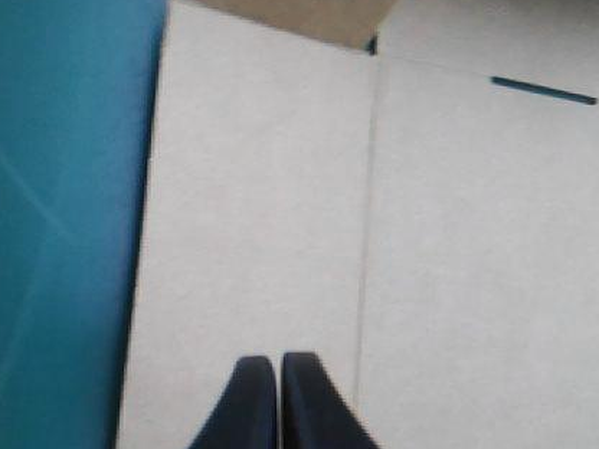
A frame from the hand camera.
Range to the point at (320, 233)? 34cm
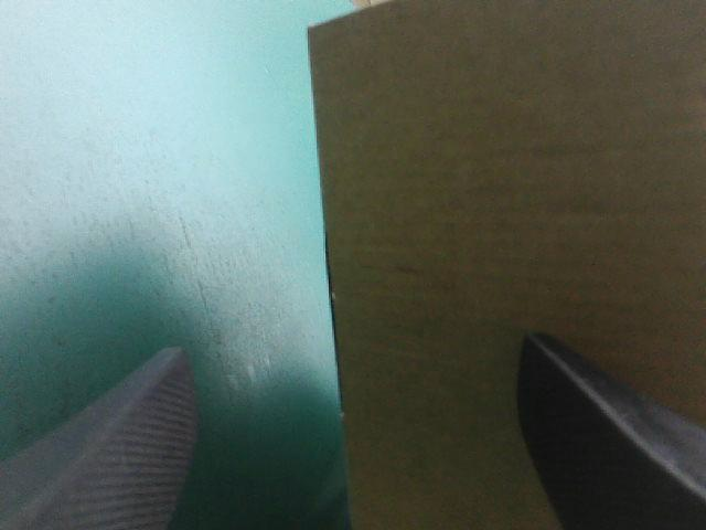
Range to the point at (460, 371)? 13cm
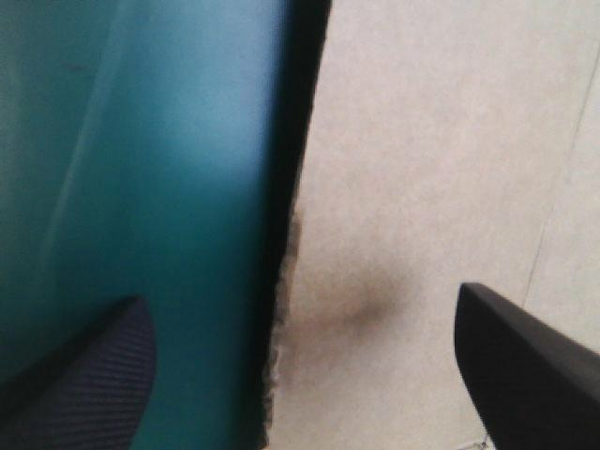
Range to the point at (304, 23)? 12cm
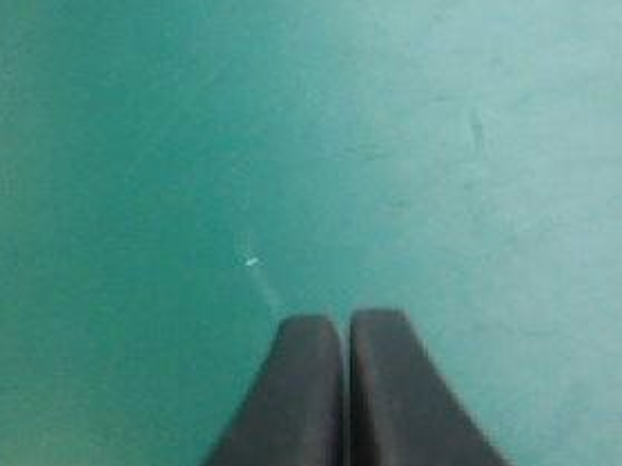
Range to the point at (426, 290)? 24cm
